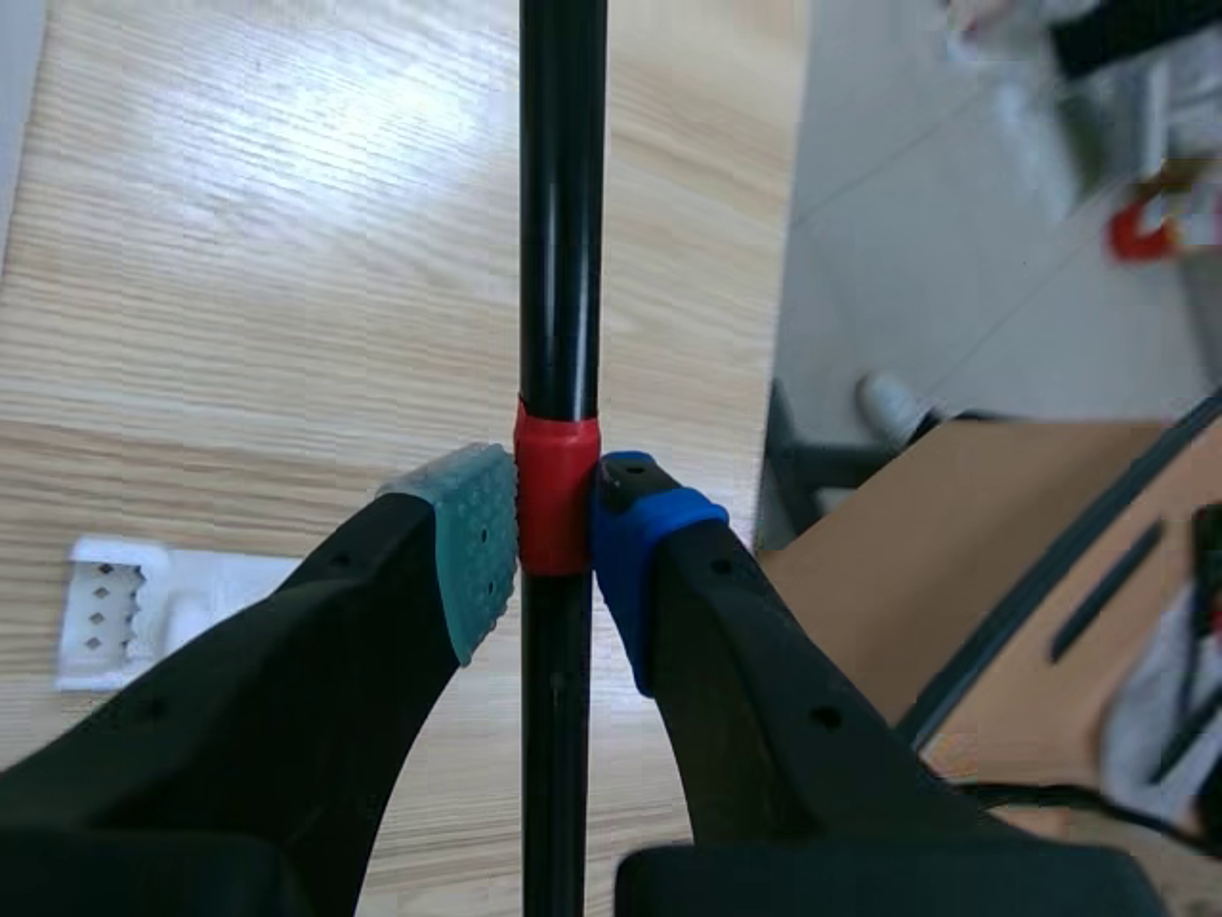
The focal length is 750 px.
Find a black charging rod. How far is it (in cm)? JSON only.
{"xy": [564, 230], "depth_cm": 10.0}
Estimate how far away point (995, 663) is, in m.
0.53
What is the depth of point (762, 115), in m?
0.41
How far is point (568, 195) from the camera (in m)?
0.10
